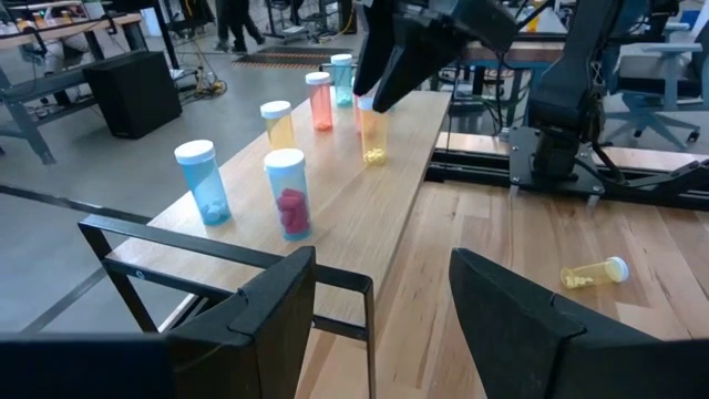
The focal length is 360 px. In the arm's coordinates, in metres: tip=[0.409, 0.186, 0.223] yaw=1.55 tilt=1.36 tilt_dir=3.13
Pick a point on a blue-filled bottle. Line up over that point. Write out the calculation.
Blue-filled bottle: pixel (195, 151)
Spot straight below the gripper: below the image
Offset right in the image ≈ -0.123 m
Offset up in the image ≈ 0.144 m
Image right, in the arm's axes = (cos(yaw), sin(yaw)) = (cos(1.55), sin(1.55)) = (0.021, 1.000)
Image up, in the arm's axes = (-sin(yaw), cos(yaw)) = (-1.000, 0.021)
Move = offset right · image right + offset up · image up = -0.123 · (0.021, 1.000) + 0.144 · (-1.000, 0.021) = (-0.147, -0.120) m
Target = tip + move = (0.409, 0.186) + (-0.147, -0.120) = (0.262, 0.066) m
Distance to move = √((-0.147)² + (-0.120)²) = 0.190 m
Lined up before the move (within 0.02 m)? 0.190 ≥ 0.02, so no
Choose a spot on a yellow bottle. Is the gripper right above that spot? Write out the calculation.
Yellow bottle: pixel (277, 110)
Spot straight below the gripper: below the image
Offset right in the image ≈ -0.080 m
Offset up in the image ≈ 0.219 m
Image right, in the arm's axes = (cos(yaw), sin(yaw)) = (cos(1.55), sin(1.55)) = (0.021, 1.000)
Image up, in the arm's axes = (-sin(yaw), cos(yaw)) = (-1.000, 0.021)
Move = offset right · image right + offset up · image up = -0.080 · (0.021, 1.000) + 0.219 · (-1.000, 0.021) = (-0.221, -0.075) m
Target = tip + move = (0.409, 0.186) + (-0.221, -0.075) = (0.188, 0.111) m
Distance to move = √((-0.221)² + (-0.075)²) = 0.233 m
Lined up (within 0.02 m)? 0.233 ≥ 0.02, so no
